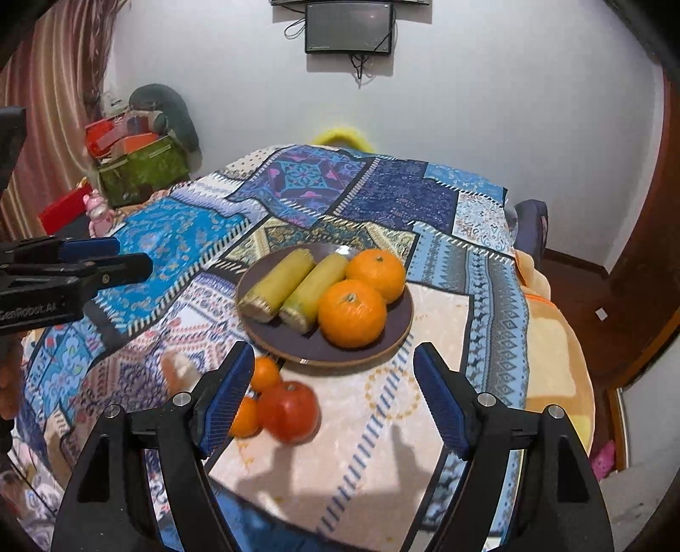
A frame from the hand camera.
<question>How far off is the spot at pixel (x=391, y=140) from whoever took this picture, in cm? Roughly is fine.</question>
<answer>115</answer>
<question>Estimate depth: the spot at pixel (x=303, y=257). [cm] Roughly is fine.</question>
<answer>30</answer>
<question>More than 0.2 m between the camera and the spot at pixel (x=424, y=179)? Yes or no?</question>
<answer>Yes.</answer>
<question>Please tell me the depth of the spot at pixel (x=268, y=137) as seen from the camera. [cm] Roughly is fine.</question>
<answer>124</answer>
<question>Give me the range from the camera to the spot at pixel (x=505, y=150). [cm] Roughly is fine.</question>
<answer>100</answer>
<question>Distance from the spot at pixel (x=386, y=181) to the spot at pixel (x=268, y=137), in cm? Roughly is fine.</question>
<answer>103</answer>
